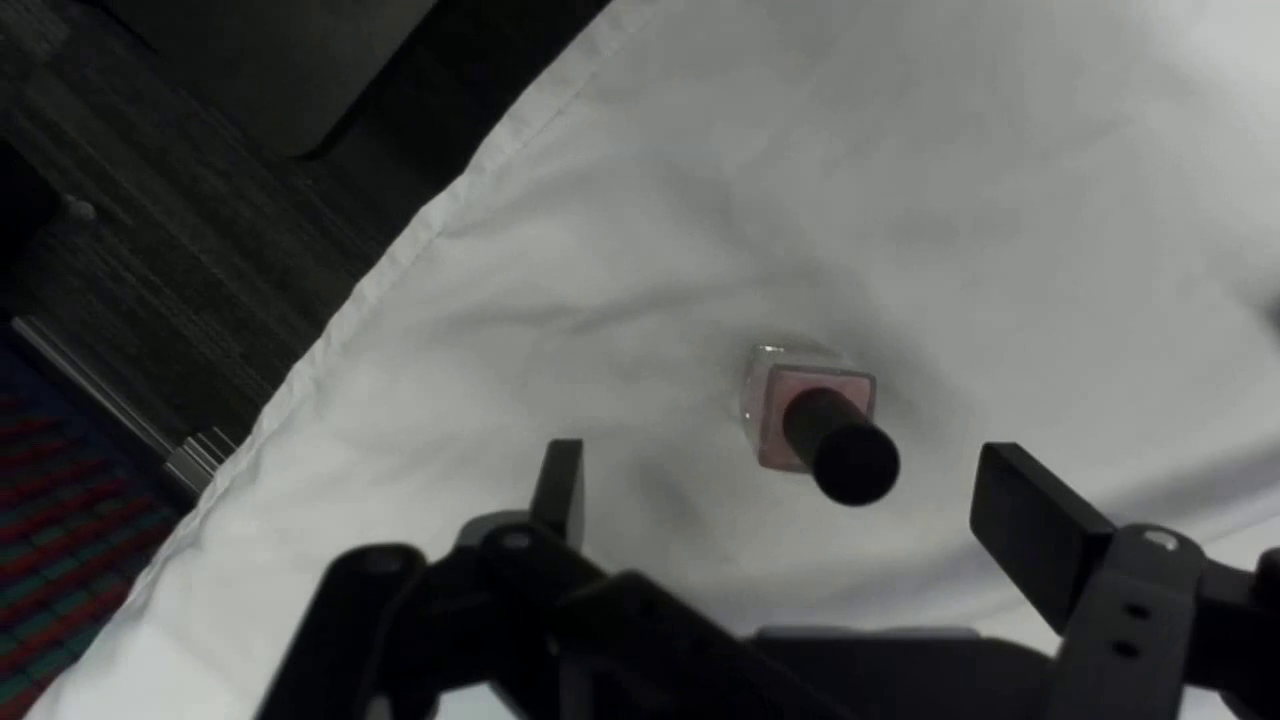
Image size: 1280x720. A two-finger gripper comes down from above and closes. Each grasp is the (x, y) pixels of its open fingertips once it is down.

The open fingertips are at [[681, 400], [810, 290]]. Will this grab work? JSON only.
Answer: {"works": false, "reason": "misses"}

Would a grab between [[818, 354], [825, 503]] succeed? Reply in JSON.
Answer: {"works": true}

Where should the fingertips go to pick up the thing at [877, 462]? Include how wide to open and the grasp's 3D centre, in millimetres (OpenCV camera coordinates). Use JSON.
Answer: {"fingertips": [[761, 483], [886, 372]], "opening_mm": 39, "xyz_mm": [42, 15, 174]}

